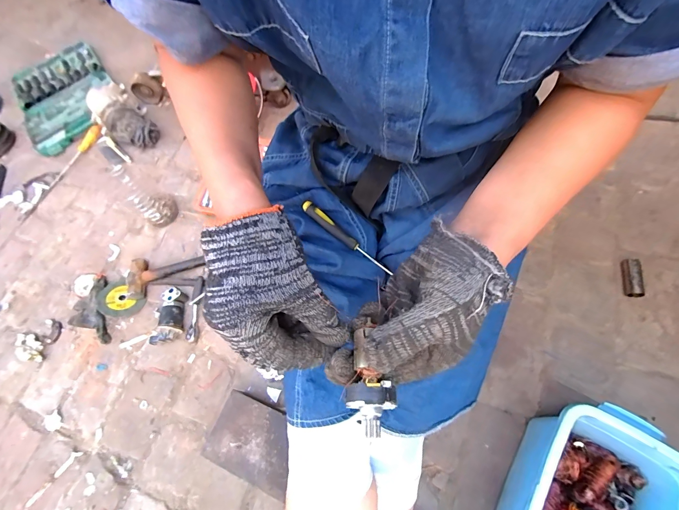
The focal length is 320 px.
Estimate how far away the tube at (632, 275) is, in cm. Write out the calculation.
Edge pixels: (629, 258), (635, 297)
Physical size ≈ 8.0 cm
Apparent size = √((635 - 629)² + (297 - 258)²) = 39 px
Distance from the camera = focal length × physical size / apparent size = 320 × 8.0 / 39 = 65.6 cm
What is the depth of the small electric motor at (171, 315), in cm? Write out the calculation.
Edge pixels: (174, 286), (158, 344)
Physical size ≈ 13.6 cm
Apparent size = √((174 - 158)² + (344 - 286)²) = 60 px
Distance from the camera = focal length × physical size / apparent size = 320 × 13.6 / 60 = 72.5 cm
